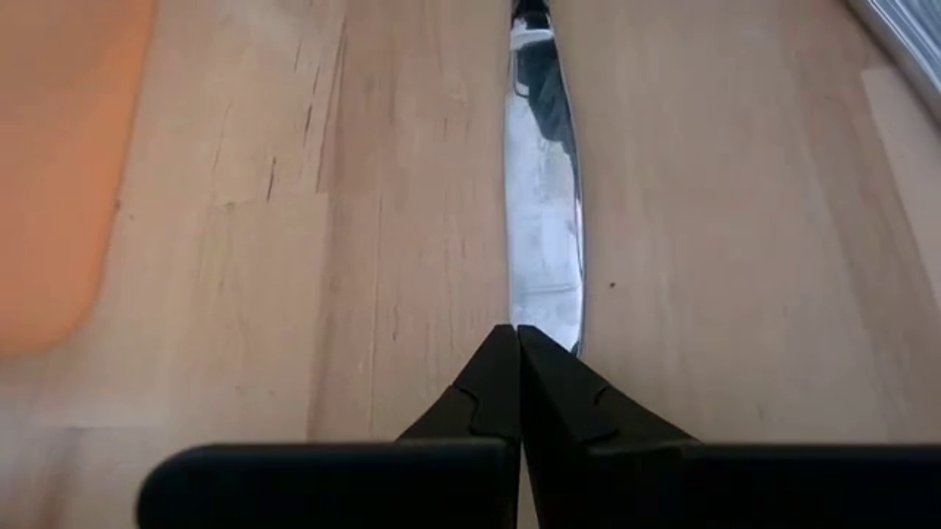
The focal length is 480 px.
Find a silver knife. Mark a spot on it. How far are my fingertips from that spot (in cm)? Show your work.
Where the fingertips would meet: pixel (518, 352), depth: about 11.0 cm
Silver knife: pixel (540, 155), depth: about 13.1 cm
Ahead = object depth - fingertip depth = 13.1 - 11.0 = 2.1 cm
Right of the fingertips: about 0.8 cm
Down from the fingertips: about -5.1 cm
Distance = sqrt(ahead^2 + right^2 + down^2) = sqrt(2.1^2 + 0.8^2 + (-5.1)^2) = 5.6 cm
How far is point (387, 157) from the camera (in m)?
0.146
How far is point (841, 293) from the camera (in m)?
0.117
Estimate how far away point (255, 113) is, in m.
0.160
